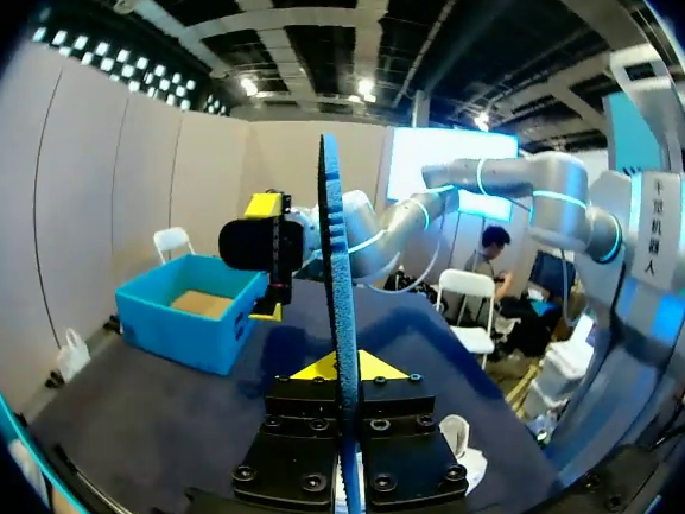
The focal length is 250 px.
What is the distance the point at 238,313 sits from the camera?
0.508 m

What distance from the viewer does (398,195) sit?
6.716 ft

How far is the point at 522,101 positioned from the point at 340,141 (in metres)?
4.620

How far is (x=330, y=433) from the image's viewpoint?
0.062 metres

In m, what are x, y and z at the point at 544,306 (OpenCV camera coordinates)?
(1.926, 0.482, 1.798)

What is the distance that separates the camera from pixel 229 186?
247.6 cm

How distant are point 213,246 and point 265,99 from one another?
5.092m

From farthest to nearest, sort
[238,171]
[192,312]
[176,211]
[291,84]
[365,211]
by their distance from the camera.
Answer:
[291,84], [238,171], [176,211], [192,312], [365,211]

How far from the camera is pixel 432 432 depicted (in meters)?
0.056

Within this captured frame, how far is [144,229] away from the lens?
169.8 cm

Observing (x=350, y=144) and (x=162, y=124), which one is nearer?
(x=162, y=124)

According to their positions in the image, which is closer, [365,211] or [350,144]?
[365,211]

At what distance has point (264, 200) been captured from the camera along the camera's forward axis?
0.214m

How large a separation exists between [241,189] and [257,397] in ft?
8.484

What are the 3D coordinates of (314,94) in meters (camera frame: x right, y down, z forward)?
(-0.730, -3.990, 5.217)

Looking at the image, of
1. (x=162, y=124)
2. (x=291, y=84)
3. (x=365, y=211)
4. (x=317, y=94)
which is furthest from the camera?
(x=317, y=94)

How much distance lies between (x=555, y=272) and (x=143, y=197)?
12.713 feet

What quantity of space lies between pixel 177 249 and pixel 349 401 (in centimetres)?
222.1

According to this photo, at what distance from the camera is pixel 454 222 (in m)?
2.145

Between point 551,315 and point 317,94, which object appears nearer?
point 551,315

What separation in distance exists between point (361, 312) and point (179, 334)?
60.0cm

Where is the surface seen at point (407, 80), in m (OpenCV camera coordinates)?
(1.383, -3.839, 4.325)

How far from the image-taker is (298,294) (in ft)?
3.058
